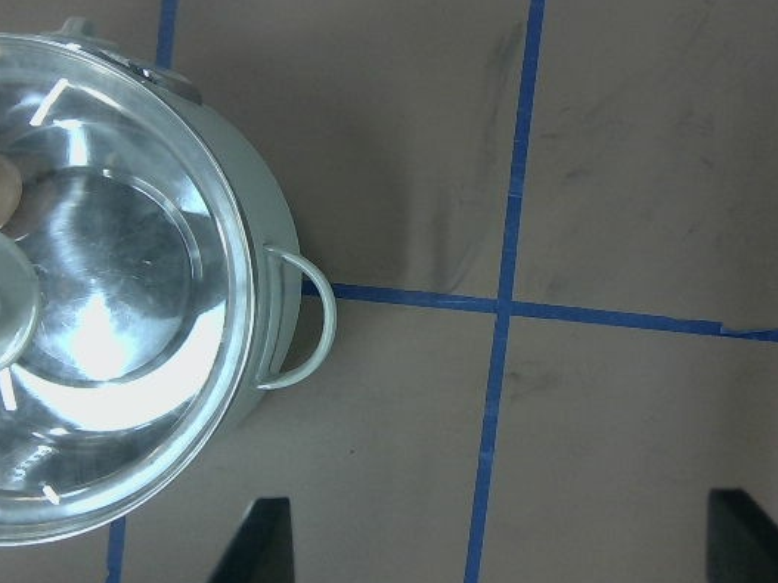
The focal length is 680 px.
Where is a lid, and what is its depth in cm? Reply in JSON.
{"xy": [109, 290], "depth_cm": 41.0}
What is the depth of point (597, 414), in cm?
47.4
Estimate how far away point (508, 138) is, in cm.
46.3
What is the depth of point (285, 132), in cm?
45.5
